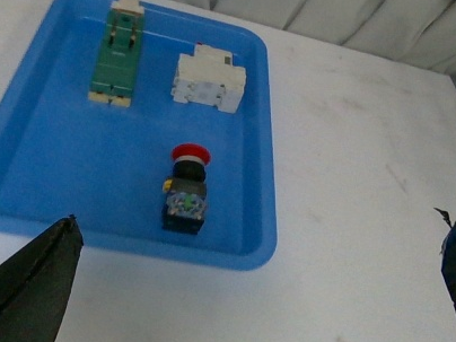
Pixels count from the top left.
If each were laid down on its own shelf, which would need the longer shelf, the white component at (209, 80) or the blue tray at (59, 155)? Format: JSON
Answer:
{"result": "the blue tray"}
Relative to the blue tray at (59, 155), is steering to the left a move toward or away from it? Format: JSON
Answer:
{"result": "toward"}
